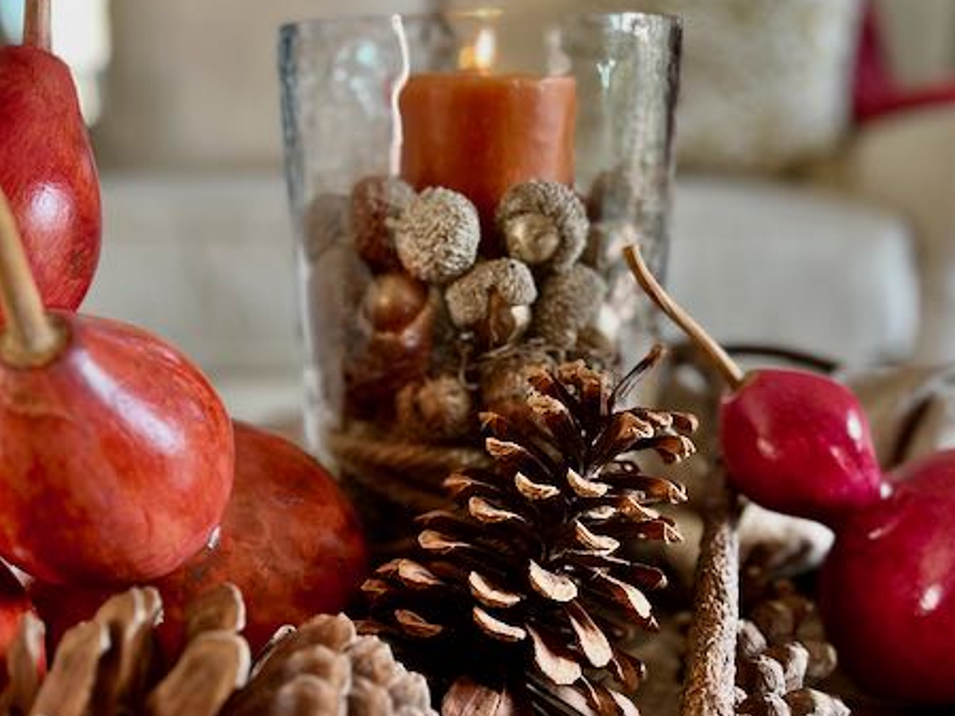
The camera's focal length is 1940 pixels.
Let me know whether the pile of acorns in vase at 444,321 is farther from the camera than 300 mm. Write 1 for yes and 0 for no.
1
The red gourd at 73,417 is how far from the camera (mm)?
537
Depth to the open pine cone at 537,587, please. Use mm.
598
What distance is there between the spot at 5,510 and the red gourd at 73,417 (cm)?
3.7
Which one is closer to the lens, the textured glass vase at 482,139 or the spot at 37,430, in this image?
spot at 37,430
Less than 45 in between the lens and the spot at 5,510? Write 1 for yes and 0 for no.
1
